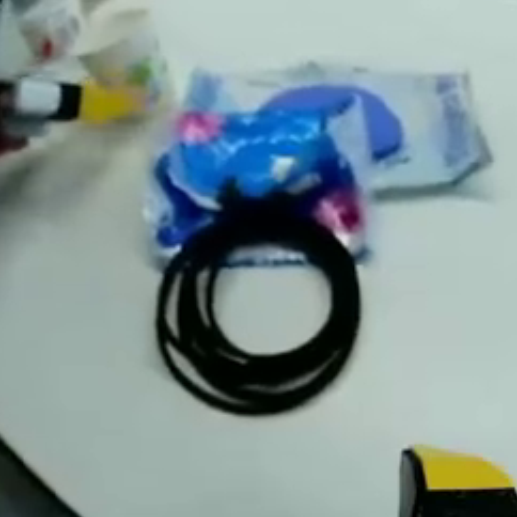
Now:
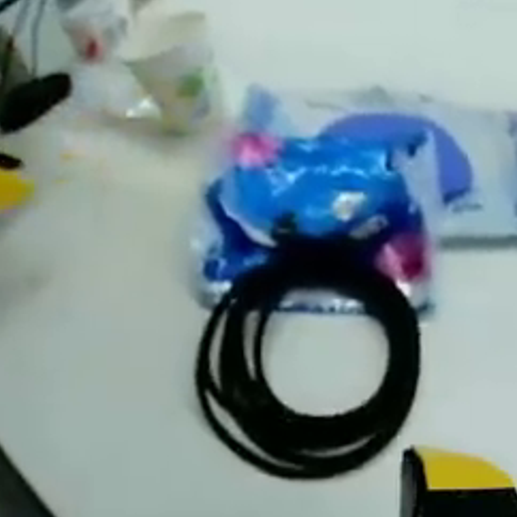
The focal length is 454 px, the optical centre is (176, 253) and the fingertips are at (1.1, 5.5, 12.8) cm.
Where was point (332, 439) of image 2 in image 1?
[282, 375]
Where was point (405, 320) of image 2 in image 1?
[345, 267]
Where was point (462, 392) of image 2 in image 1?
[400, 329]
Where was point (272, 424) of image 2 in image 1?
[228, 367]
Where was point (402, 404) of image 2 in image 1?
[346, 343]
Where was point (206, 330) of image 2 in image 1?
[162, 290]
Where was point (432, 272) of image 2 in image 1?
[366, 221]
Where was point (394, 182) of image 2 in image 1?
[324, 142]
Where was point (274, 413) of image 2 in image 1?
[229, 357]
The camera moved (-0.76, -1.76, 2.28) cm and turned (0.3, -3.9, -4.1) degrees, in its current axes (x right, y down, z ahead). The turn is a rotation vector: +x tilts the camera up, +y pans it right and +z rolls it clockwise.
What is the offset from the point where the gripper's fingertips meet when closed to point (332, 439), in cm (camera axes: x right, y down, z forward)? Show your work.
Same point in image 1: (282, 375)
Lens distortion: too large to triangulate
Depth by eye ≈ 16.7 cm
Right of the camera ≈ 6.4 cm
Down from the camera ≈ 7.6 cm
From the fingertips = (right, down, depth) − fingertips = (6.4, 7.6, 16.7) − (1.1, 5.5, 12.8) = (5.3, 2.1, 3.9) cm
Is that point where the fingertips would close? no
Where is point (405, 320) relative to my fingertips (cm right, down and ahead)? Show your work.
Same point in image 1: (345, 267)
Lens distortion: too large to triangulate
Depth by eye ≈ 18.3 cm
Right of the camera ≈ 10.2 cm
Down from the camera ≈ 3.0 cm
From the fingertips = (right, down, depth) − fingertips = (10.2, 3.0, 18.3) − (1.1, 5.5, 12.8) = (9.1, -2.5, 5.5) cm
Is that point where the fingertips would close? no
